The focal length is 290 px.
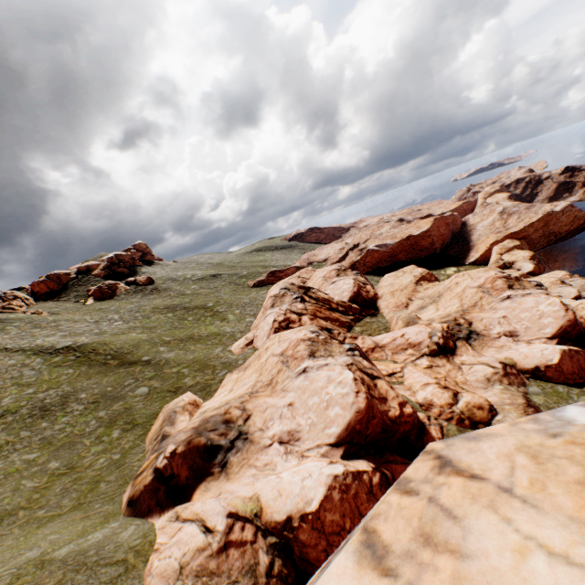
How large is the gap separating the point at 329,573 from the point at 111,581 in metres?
15.8

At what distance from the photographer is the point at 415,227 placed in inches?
2908

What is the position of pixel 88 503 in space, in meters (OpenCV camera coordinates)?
(-12.28, 12.66, 17.58)

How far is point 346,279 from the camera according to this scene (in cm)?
4984

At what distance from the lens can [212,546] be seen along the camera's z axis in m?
13.0

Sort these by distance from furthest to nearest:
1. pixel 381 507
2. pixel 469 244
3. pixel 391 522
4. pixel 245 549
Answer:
1. pixel 469 244
2. pixel 245 549
3. pixel 381 507
4. pixel 391 522

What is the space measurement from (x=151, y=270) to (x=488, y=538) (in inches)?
3257

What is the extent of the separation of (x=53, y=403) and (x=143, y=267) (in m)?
53.4

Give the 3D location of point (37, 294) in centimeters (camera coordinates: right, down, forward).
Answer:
(-5646, 51, 6488)

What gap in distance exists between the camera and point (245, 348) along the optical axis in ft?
123

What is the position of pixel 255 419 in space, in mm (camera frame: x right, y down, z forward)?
(-2693, 9211, 21281)

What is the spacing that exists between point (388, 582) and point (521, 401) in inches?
1087

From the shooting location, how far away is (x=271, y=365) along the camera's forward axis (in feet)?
86.2

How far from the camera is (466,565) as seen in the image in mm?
2137

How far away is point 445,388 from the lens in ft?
81.8

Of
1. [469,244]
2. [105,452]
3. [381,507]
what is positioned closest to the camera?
[381,507]

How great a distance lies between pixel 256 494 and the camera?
15430 millimetres

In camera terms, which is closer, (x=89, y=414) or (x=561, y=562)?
(x=561, y=562)

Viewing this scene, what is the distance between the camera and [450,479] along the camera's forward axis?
2.95 m

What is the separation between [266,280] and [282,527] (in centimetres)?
5650

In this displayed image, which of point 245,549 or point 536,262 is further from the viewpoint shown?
point 536,262

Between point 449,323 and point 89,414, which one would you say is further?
point 449,323

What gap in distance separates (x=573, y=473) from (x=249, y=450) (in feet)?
62.4
